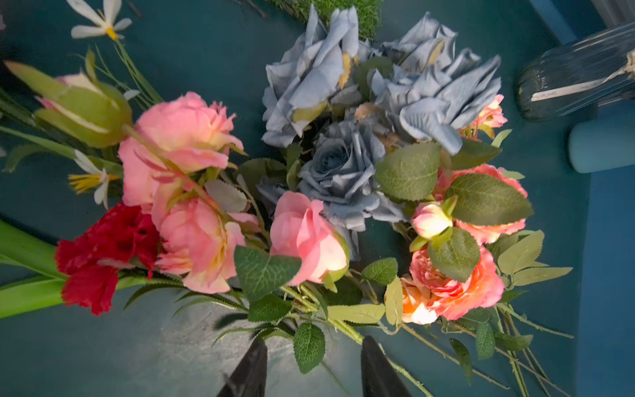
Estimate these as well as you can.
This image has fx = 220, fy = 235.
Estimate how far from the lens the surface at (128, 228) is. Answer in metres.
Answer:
0.121 metres
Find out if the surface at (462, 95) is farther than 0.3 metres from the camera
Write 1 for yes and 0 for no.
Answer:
0
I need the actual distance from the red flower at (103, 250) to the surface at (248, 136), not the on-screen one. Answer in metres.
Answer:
0.127 metres
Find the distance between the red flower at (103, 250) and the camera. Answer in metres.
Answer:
0.111 metres
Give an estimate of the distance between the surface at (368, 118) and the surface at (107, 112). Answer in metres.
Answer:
0.145 metres
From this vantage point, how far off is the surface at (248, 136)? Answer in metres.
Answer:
0.197 metres
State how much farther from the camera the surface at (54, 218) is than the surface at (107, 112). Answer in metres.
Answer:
0.047 metres
